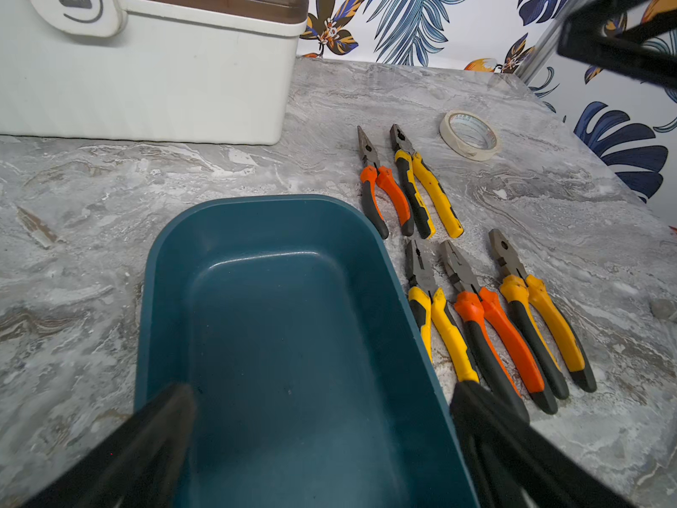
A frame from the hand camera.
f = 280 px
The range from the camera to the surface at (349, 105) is 0.424 meters.
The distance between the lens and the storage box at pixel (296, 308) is 0.245 meters.
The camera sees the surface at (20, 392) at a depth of 0.171 meters.
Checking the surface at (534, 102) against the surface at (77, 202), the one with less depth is the surface at (77, 202).
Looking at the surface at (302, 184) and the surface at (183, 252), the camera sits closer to the surface at (183, 252).
